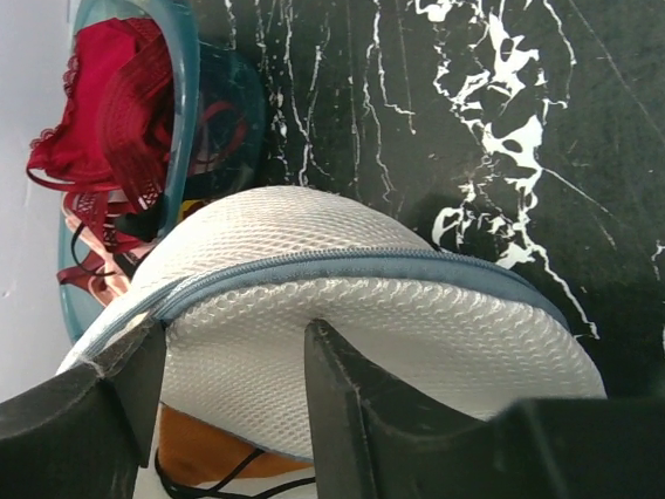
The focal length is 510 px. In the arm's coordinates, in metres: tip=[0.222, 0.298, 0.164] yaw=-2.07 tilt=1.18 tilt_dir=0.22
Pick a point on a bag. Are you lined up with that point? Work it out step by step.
Bag: pixel (287, 257)
Where the gripper would land if lowered straight down: (231, 331)
Error right in the image ≈ 0.014 m
Error up in the image ≈ 0.022 m
Image right, in the arm's axes = (cos(yaw), sin(yaw)) = (cos(-2.07), sin(-2.07)) = (-0.479, -0.878)
Image up, in the arm's axes = (-sin(yaw), cos(yaw)) = (0.878, -0.479)
Move = error right × image right + error up × image up = 0.014 × (-0.479, -0.878) + 0.022 × (0.878, -0.479) = (0.013, -0.023) m
Goal = tip + move = (0.222, 0.298) + (0.013, -0.023) = (0.235, 0.275) m
Length of the move = √(0.013² + (-0.023)²) = 0.026 m
Lined up (within 0.02 m)? 0.026 ≥ 0.02, so no
